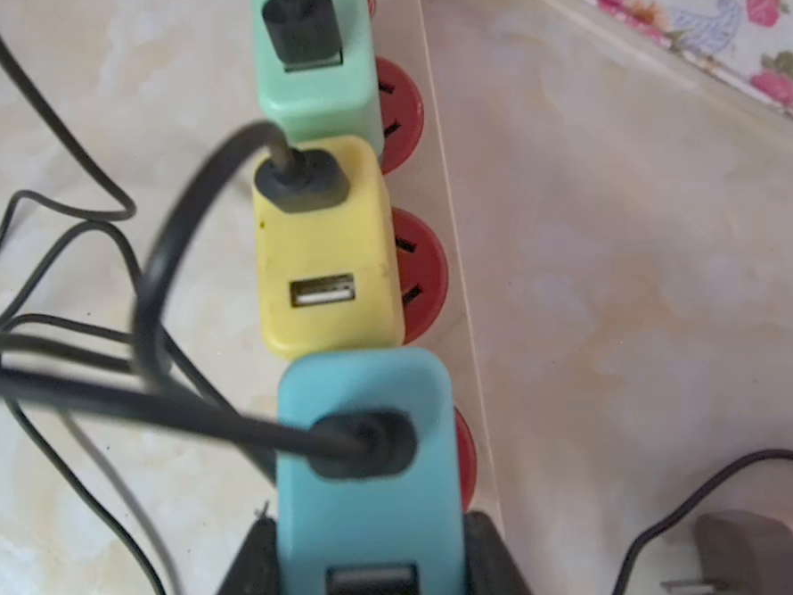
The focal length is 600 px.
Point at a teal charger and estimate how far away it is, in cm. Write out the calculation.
Position in the image: (369, 538)
Endpoints: (278, 518), (461, 516)
Span in pixels = sqrt((461 - 278)^2 + (518 - 516)^2) = 183 px
True span: about 2.6 cm
Depth = focal length * true span / span in pixels = 600 * 2.6 / 183 = 8.5 cm
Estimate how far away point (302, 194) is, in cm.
11.2
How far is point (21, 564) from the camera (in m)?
0.176
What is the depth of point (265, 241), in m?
0.118
